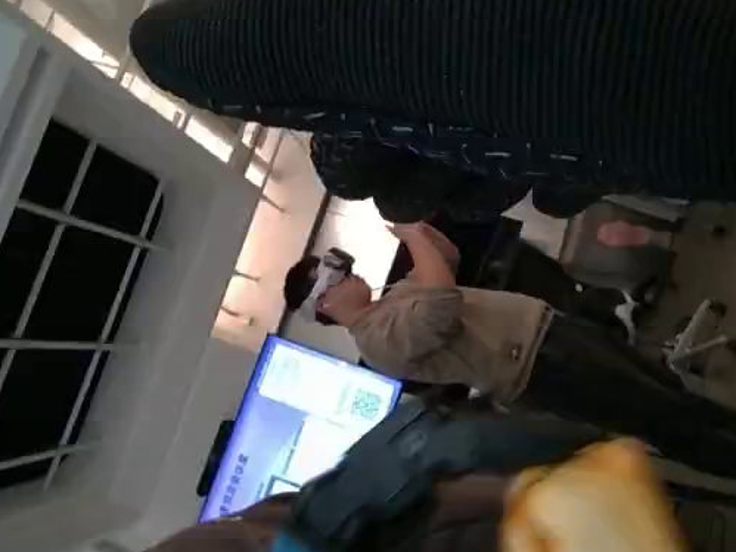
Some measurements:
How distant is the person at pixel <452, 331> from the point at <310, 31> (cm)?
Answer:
Just about 122.9 cm.
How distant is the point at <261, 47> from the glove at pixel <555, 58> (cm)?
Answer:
Just about 3.7 cm.
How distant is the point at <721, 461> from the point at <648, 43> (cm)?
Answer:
Just about 144.1 cm.
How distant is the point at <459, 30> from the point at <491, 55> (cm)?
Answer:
Just about 0.5 cm.
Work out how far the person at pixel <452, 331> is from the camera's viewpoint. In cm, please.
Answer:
Around 127.9 cm.
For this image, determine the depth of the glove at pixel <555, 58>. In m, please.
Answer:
It's roughly 0.064 m from the lens.
